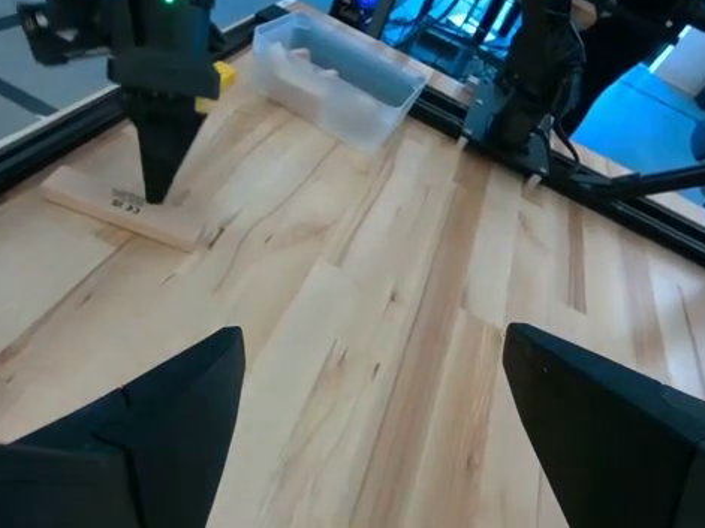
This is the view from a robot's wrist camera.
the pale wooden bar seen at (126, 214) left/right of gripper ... Left.
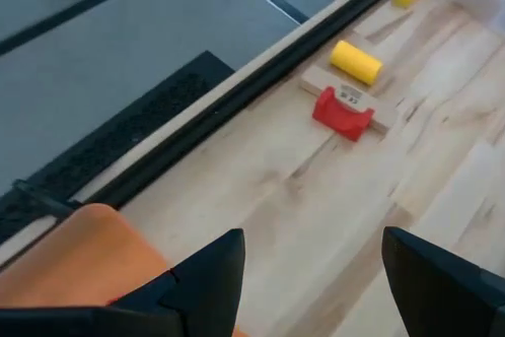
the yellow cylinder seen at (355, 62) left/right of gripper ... Right.
